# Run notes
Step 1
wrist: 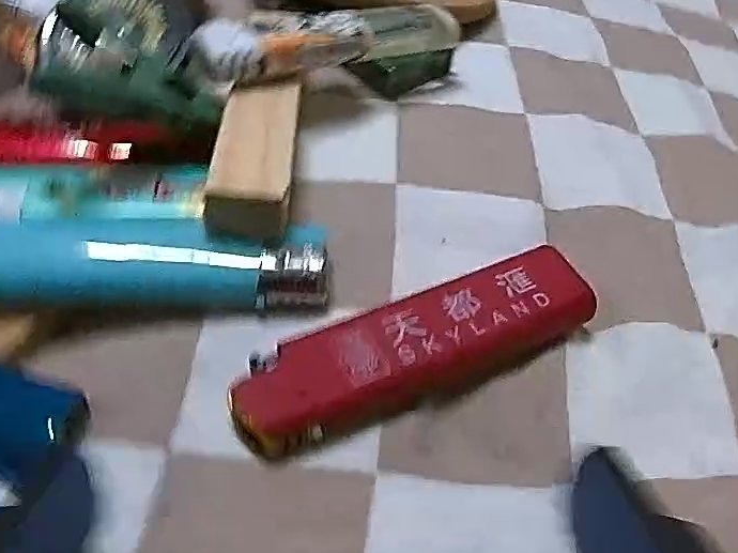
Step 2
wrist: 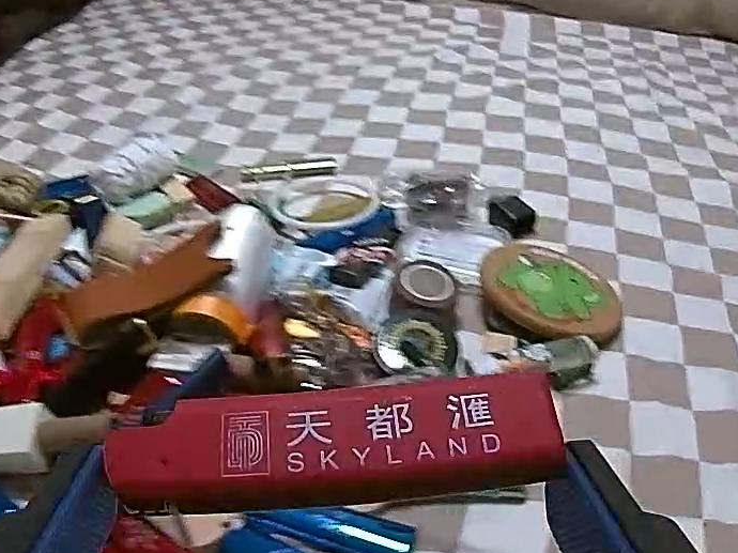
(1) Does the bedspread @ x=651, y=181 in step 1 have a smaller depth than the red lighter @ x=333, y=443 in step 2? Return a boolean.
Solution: false
